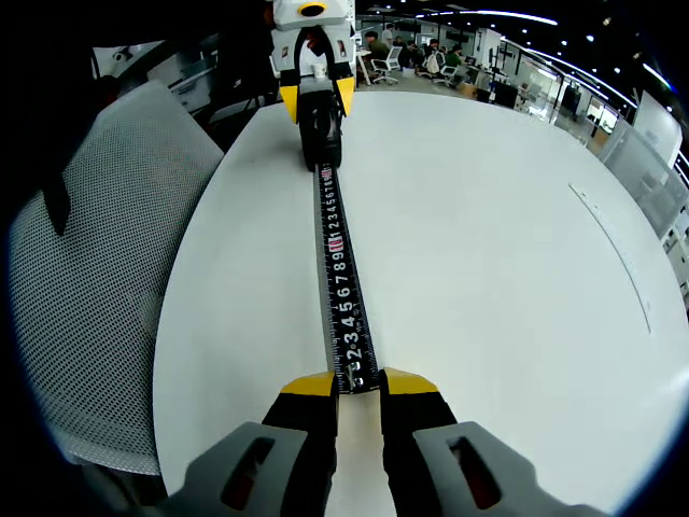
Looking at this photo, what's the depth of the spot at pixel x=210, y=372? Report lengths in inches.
4.9 in
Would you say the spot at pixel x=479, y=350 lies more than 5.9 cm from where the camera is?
yes
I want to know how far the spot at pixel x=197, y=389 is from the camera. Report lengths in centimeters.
11.7 cm
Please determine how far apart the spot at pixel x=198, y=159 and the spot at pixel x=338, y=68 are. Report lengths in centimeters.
24.3 cm
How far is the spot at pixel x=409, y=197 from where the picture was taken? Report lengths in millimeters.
212 mm
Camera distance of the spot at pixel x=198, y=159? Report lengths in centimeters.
26.7 cm
